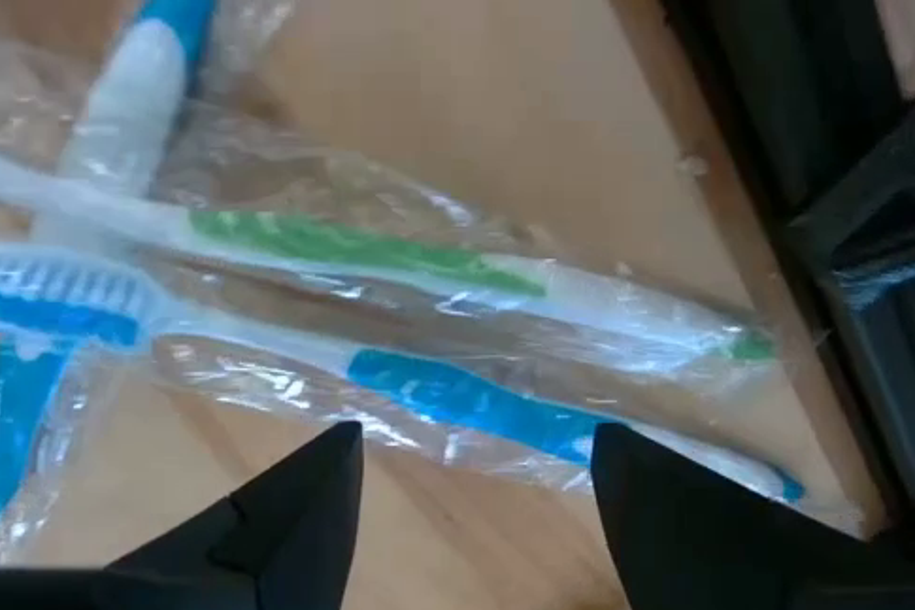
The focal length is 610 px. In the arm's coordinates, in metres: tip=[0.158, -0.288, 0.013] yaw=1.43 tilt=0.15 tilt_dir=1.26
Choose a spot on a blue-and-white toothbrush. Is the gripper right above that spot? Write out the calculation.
Blue-and-white toothbrush: at (112, 153)
Spot straight below the gripper: (458, 398)
Error right in the picture ~ -0.058 m
Error up in the picture ~ 0.049 m
Picture right, in the arm's axes = (cos(yaw), sin(yaw)) = (cos(1.43), sin(1.43)) = (0.140, 0.990)
Picture up, in the arm's axes = (-sin(yaw), cos(yaw)) = (-0.990, 0.140)
Move = error right * picture right + error up * picture up = -0.058 * (0.140, 0.990) + 0.049 * (-0.990, 0.140) = (-0.057, -0.051) m
New position = tip + move = (0.158, -0.288) + (-0.057, -0.051) = (0.101, -0.339) m
Distance to move = sqrt((-0.057)**2 + (-0.051)**2) = 0.076 m
Lined up (within 0.02 m)? 0.076 >= 0.02, so no
